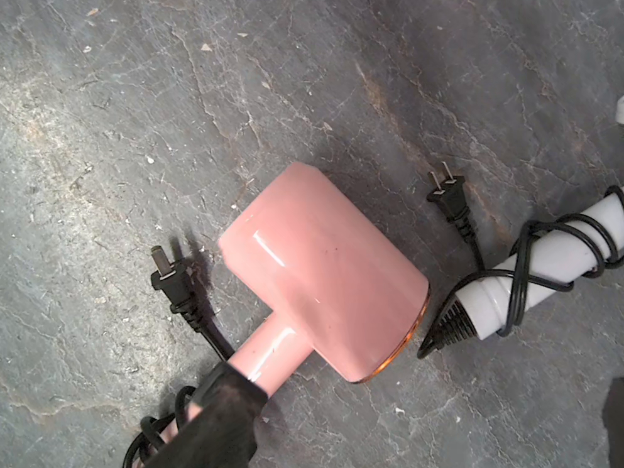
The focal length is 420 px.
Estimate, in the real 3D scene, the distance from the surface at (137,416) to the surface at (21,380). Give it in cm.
I'd say 7.0 centimeters.
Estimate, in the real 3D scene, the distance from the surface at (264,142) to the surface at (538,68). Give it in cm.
I'd say 20.6 centimeters.
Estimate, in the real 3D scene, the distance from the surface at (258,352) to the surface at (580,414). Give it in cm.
I'd say 26.3 centimeters.
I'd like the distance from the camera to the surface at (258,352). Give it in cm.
It's about 27.4 centimeters away.
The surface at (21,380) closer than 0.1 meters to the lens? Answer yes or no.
no
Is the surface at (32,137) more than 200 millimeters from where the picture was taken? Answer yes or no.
yes
